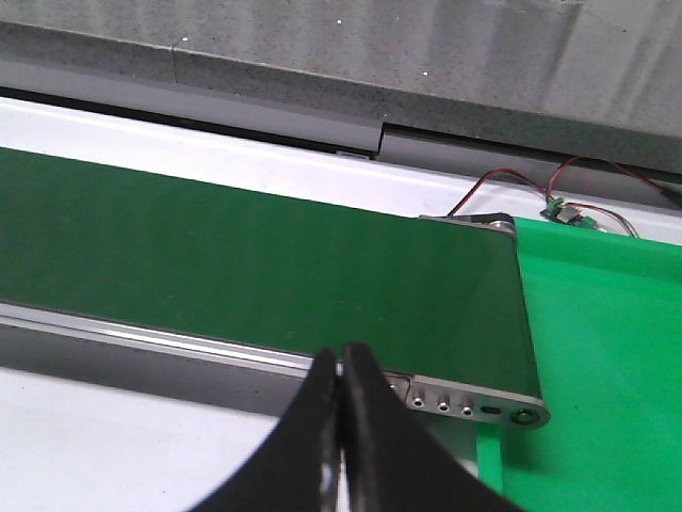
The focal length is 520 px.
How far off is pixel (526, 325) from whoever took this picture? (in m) Around 0.342 m
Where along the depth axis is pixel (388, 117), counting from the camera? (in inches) Around 21.4 in
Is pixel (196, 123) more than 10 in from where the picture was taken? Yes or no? Yes
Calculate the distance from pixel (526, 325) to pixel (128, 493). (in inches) Around 10.3 in
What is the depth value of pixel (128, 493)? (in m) Around 0.304 m
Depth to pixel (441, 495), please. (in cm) Around 6.3 cm
